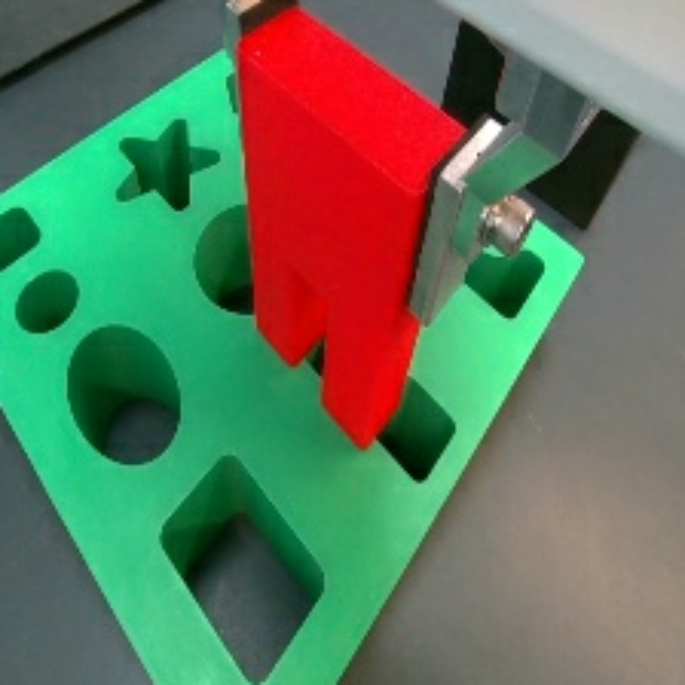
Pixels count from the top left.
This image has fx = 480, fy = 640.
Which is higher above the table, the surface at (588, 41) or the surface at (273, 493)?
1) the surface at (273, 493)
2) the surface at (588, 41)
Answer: 2
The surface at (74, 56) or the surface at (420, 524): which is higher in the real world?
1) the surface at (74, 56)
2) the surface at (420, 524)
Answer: 2
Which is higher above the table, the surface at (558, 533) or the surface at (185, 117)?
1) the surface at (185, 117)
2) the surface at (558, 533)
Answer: 1
